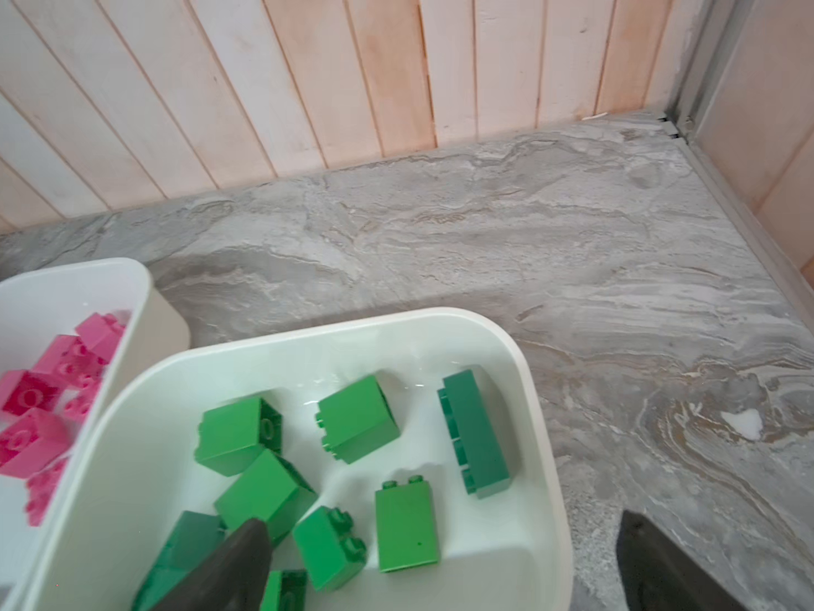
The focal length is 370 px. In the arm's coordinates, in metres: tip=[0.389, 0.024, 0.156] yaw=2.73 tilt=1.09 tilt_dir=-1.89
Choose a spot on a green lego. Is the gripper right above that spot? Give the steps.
Green lego: pixel (354, 416)
Where the gripper would land: (474, 572)
Gap right in the picture: about -0.066 m
Gap up in the picture: about 0.075 m
Picture right, in the arm's axes = (cos(yaw), sin(yaw)) = (cos(2.73), sin(2.73)) = (-0.916, 0.400)
Picture up, in the arm's axes = (-sin(yaw), cos(yaw)) = (-0.400, -0.916)
Move = gap right * picture right + gap up * picture up = -0.066 * (-0.916, 0.400) + 0.075 * (-0.400, -0.916) = (0.030, -0.095) m
New position = tip + move = (0.389, 0.024) + (0.030, -0.095) = (0.419, -0.071) m
Distance to move = sqrt(0.030^2 + (-0.095)^2) = 0.100 m
Lined up (within 0.02 m)? 0.100 >= 0.02, so no
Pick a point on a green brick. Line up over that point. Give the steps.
Green brick: pixel (332, 552)
Where the gripper would land: (474, 572)
Gap right in the picture: about -0.069 m
Gap up in the picture: about 0.008 m
Picture right, in the arm's axes = (cos(yaw), sin(yaw)) = (cos(2.73), sin(2.73)) = (-0.916, 0.400)
Picture up, in the arm's axes = (-sin(yaw), cos(yaw)) = (-0.400, -0.916)
Move = gap right * picture right + gap up * picture up = -0.069 * (-0.916, 0.400) + 0.008 * (-0.400, -0.916) = (0.060, -0.035) m
New position = tip + move = (0.389, 0.024) + (0.060, -0.035) = (0.449, -0.011) m
Distance to move = sqrt(0.060^2 + (-0.035)^2) = 0.069 m
Lined up before the move (within 0.02 m)? 0.069 >= 0.02, so no
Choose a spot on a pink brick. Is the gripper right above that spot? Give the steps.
Pink brick: pixel (34, 439)
Where the gripper would land: (474, 572)
Gap right in the picture: about -0.301 m
Gap up in the picture: about 0.077 m
Picture right, in the arm's axes = (cos(yaw), sin(yaw)) = (cos(2.73), sin(2.73)) = (-0.916, 0.400)
Picture up, in the arm's axes = (-sin(yaw), cos(yaw)) = (-0.400, -0.916)
Move = gap right * picture right + gap up * picture up = -0.301 * (-0.916, 0.400) + 0.077 * (-0.400, -0.916) = (0.245, -0.191) m
New position = tip + move = (0.389, 0.024) + (0.245, -0.191) = (0.634, -0.167) m
Distance to move = sqrt(0.245^2 + (-0.191)^2) = 0.311 m
Lined up (within 0.02 m)? 0.311 >= 0.02, so no
